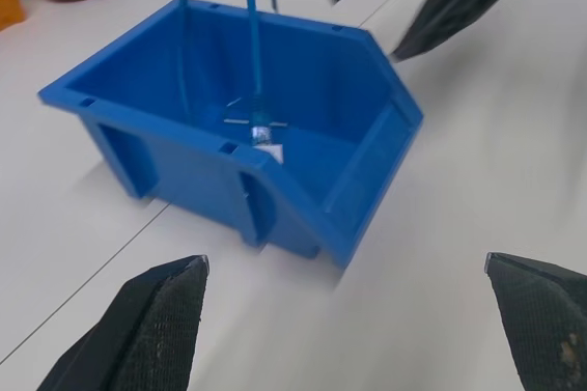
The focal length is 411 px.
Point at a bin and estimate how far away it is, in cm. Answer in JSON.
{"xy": [341, 208], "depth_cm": 19.9}
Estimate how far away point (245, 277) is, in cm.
23.5
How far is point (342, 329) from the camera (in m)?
0.211
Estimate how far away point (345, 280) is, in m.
0.228
